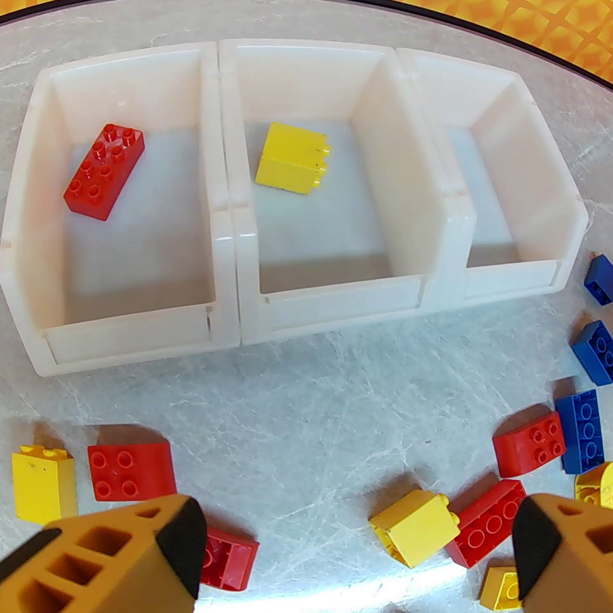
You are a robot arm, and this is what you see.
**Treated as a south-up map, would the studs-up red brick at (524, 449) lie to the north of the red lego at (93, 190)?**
yes

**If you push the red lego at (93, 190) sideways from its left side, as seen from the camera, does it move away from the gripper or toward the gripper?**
toward the gripper

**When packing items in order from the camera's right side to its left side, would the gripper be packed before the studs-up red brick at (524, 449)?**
no

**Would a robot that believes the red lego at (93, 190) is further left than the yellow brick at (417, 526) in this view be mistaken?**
no

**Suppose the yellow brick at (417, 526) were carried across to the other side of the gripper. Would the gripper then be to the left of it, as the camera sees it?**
no

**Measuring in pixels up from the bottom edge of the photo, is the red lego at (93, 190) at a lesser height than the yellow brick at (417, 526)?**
no

